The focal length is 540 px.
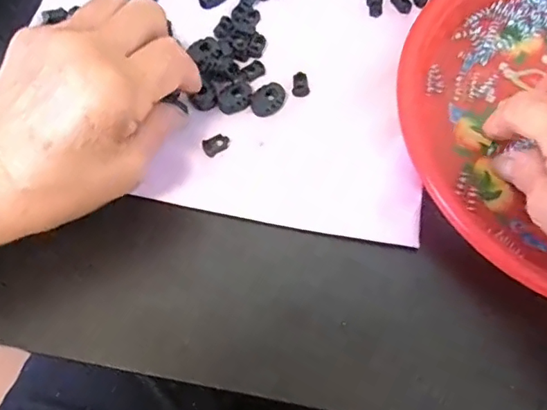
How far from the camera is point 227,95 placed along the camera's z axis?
1.072 feet

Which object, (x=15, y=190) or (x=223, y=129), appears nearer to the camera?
(x=15, y=190)

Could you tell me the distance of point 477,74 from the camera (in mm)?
338

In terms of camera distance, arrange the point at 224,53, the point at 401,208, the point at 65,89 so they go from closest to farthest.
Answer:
1. the point at 65,89
2. the point at 401,208
3. the point at 224,53

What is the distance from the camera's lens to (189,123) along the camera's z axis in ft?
1.062

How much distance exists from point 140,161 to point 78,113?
0.040 metres

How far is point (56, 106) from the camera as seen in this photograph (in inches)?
8.89

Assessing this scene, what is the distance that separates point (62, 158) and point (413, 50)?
20.6 centimetres

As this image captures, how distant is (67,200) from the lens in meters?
0.244

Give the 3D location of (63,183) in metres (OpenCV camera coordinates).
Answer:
(-0.092, -0.009, 0.236)

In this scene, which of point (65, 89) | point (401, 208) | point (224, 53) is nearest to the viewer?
point (65, 89)

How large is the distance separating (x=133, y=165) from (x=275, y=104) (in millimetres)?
110

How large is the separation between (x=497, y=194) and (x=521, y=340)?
203mm

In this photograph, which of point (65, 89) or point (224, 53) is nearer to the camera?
point (65, 89)

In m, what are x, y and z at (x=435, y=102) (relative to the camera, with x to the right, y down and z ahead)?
(0.098, -0.062, 0.326)

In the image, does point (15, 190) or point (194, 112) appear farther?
point (194, 112)

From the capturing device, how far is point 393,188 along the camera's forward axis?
1.001 feet

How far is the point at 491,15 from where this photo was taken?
1.157 feet

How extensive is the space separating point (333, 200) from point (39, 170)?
154 mm

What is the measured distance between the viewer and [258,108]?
32.8 centimetres

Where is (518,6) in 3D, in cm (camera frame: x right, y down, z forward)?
(16.2, -13.1, 35.6)

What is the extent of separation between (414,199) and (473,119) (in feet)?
0.227

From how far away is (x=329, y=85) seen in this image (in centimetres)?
33.9
